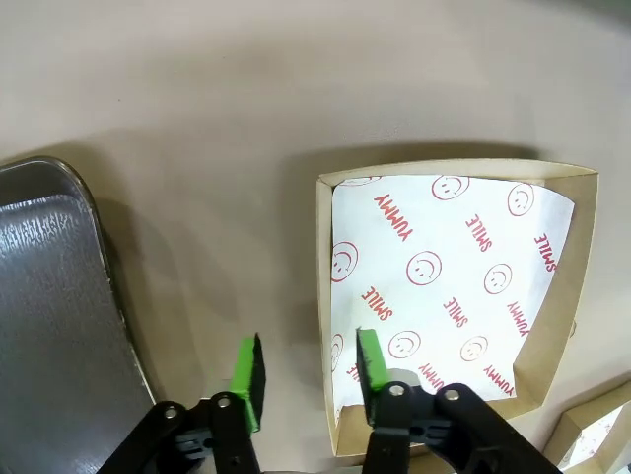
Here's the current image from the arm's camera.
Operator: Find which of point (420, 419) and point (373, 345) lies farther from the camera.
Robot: Point (373, 345).
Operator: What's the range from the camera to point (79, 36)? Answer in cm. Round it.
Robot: 12 cm.
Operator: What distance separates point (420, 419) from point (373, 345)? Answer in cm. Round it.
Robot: 4 cm.
